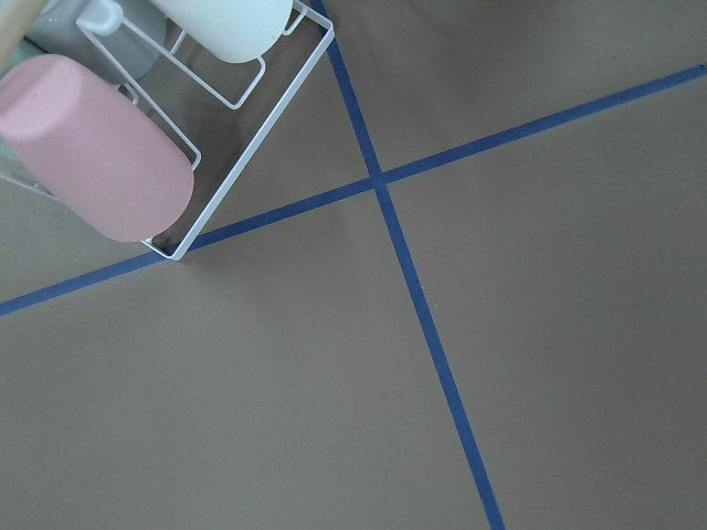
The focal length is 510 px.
What distance separates the surface at (449, 405) from the surface at (383, 126), in inches? Answer: ~8.7 inches
What's the as-the-crow-flies distance from the surface at (552, 128) to the surface at (503, 254), in inches? Answer: 4.2 inches or so.
How far back from the lens is the surface at (383, 126), in inches? Answer: That's 16.0 inches.
What is the distance between the camera and the surface at (552, 128), in inches? Answer: About 15.7 inches.
Range to the surface at (449, 405), in inches? Answer: Roughly 15.0 inches from the viewpoint.
I want to know how far the surface at (597, 243) is from the camera. [inches] Answer: 15.2 inches, roughly.
At what distance from the camera does the surface at (503, 254) appear, in inches? Answer: It's 15.4 inches away.
How far is the surface at (313, 363) from me, looking through this camera, in inches? Answer: 15.4 inches from the camera.
